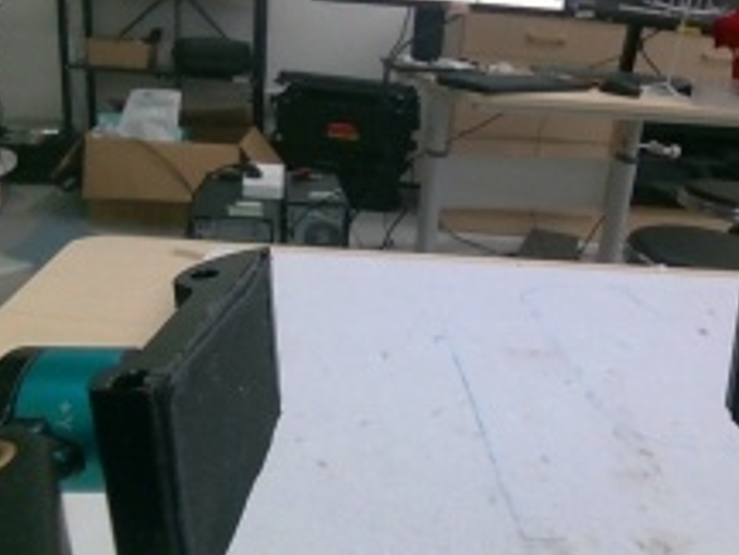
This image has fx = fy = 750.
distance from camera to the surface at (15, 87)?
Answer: 9.9 ft
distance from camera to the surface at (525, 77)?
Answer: 5.4 ft
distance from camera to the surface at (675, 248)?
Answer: 4.4 ft
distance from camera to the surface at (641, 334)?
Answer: 1.3 ft
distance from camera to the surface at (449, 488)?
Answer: 0.8 ft
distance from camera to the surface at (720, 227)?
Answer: 7.6 ft
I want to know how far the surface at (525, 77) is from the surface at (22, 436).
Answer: 5.5 ft
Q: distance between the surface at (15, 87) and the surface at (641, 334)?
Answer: 10.3 ft
